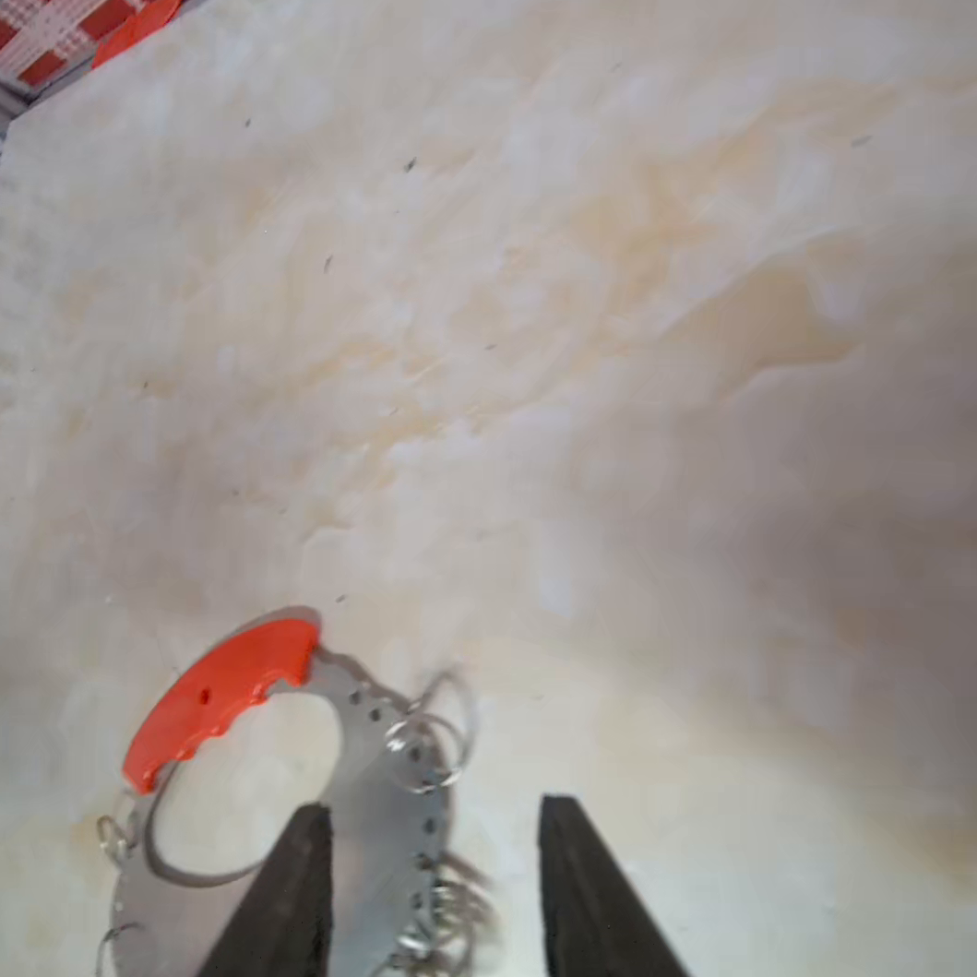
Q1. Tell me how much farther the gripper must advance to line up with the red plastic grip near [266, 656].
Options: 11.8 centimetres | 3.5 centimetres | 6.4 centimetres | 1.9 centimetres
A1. 11.8 centimetres

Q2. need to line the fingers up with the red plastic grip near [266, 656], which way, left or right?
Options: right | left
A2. left

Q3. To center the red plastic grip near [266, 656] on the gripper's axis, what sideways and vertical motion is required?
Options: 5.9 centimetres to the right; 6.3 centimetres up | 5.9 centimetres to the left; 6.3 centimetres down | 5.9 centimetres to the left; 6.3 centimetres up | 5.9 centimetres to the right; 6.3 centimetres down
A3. 5.9 centimetres to the left; 6.3 centimetres down

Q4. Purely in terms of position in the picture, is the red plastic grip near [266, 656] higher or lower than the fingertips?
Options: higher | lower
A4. higher

